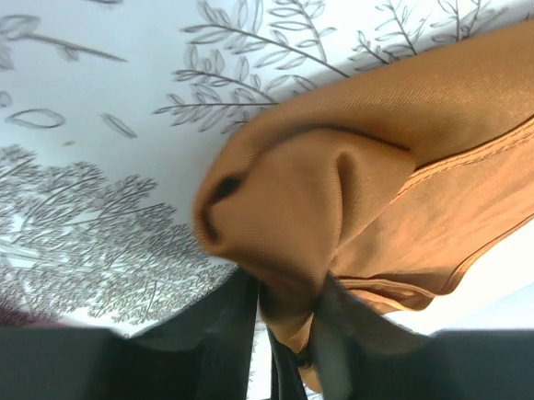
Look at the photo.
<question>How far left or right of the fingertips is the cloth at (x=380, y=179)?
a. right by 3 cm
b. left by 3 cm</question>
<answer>a.</answer>
